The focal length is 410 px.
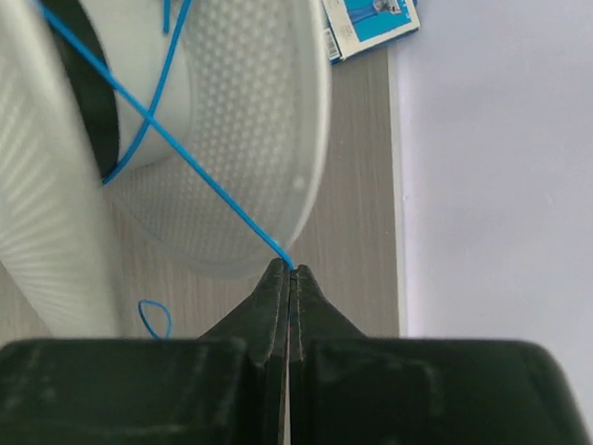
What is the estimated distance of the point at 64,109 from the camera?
112 mm

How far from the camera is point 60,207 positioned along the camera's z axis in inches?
5.04

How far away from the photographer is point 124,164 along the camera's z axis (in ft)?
0.490

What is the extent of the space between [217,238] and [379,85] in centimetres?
54.2

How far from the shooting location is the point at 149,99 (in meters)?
0.133

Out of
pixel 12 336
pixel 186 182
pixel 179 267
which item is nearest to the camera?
pixel 186 182

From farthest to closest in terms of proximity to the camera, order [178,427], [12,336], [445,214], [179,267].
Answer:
[445,214] > [179,267] > [12,336] > [178,427]

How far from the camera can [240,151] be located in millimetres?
134

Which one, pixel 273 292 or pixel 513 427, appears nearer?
pixel 513 427

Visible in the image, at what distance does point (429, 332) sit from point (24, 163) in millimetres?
637

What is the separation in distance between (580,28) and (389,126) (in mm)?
265

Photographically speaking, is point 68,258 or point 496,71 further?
point 496,71

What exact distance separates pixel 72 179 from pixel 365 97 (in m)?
0.557

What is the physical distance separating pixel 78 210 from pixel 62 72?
0.040 metres

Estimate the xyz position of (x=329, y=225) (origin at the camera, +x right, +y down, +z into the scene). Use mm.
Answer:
(45, 4, 574)

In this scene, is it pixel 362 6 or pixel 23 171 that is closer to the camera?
pixel 23 171

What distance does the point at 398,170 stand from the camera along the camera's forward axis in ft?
2.196

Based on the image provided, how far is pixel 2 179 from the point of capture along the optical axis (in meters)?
0.143

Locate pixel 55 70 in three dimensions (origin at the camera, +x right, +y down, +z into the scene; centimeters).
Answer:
(-6.5, -4.1, 10.9)

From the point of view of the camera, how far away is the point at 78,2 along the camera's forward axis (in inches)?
4.48

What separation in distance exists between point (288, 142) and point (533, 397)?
97 mm

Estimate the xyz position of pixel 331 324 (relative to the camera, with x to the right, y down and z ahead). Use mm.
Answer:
(8, 22, 89)

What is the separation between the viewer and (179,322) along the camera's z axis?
44.9cm
